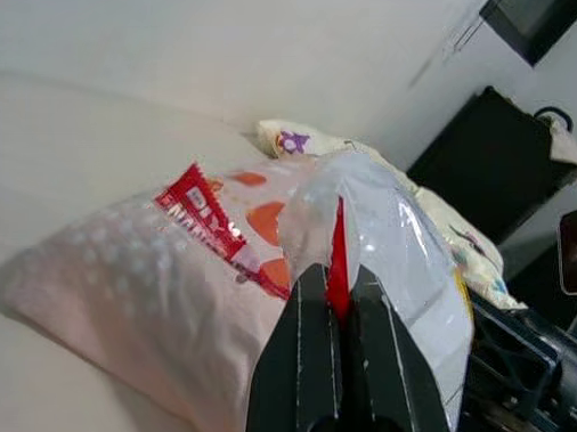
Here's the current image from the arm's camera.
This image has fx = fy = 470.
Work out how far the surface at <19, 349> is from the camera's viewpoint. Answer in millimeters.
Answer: approximately 418 mm
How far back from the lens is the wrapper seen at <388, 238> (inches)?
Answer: approximately 5.0 in
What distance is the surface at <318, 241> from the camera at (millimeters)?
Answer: approximately 124 mm
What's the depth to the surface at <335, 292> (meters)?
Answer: approximately 0.087 m
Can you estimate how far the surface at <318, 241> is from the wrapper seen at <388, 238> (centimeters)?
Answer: approximately 2.0 cm
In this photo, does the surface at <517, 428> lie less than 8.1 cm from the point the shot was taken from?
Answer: no
